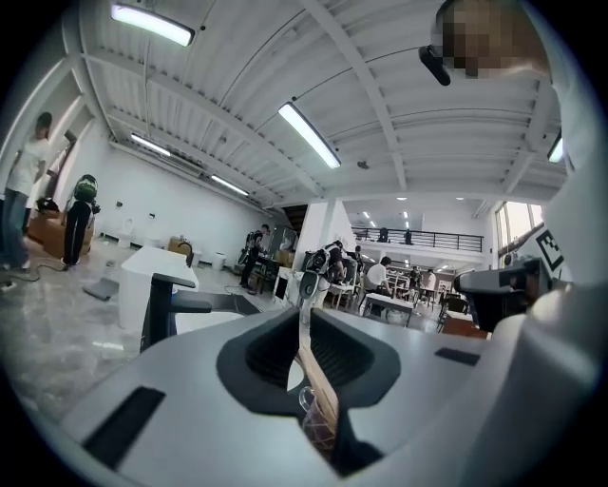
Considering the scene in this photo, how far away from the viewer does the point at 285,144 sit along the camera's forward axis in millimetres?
2229

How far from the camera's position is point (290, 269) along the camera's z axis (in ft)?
9.52

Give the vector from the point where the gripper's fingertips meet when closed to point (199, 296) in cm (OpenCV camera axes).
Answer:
(-49.9, 21.0, 45.8)

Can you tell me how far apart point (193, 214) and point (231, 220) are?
118.5cm

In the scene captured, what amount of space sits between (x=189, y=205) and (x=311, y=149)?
367.6cm

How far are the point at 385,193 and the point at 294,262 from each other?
2578mm

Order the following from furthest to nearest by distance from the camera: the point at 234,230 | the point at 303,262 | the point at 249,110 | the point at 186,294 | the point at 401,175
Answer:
the point at 234,230
the point at 303,262
the point at 401,175
the point at 249,110
the point at 186,294

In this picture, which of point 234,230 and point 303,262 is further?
point 234,230

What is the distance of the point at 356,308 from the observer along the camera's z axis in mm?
2718

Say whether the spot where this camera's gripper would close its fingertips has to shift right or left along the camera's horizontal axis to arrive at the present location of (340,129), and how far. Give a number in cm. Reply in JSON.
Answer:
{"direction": "right", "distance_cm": 50.4}

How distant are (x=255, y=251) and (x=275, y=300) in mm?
1268

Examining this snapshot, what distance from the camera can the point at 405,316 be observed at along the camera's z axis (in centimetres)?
220.3

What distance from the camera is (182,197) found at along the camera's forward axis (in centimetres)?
327.3

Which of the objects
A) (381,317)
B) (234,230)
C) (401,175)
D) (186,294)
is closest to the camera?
(186,294)

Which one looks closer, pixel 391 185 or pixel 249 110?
pixel 249 110

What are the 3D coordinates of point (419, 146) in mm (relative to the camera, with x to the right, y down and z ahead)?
(1608, -1319, 1457)

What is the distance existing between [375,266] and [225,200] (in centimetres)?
458.9

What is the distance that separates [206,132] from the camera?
6.837 ft

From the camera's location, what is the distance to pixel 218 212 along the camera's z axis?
4.05 m

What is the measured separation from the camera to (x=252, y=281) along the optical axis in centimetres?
392.3

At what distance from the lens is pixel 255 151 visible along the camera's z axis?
256.5 cm

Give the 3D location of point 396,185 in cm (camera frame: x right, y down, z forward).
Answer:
(176.4, -106.0, 235.6)

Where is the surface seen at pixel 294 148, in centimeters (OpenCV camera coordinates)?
(-17.5, -164.1, 230.8)

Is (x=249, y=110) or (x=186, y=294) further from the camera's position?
(x=249, y=110)

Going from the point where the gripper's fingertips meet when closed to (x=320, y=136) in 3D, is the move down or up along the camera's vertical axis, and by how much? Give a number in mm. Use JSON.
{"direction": "up", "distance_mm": 1385}

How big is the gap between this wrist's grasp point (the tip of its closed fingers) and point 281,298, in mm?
2872

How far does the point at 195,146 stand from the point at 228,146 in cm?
101.2
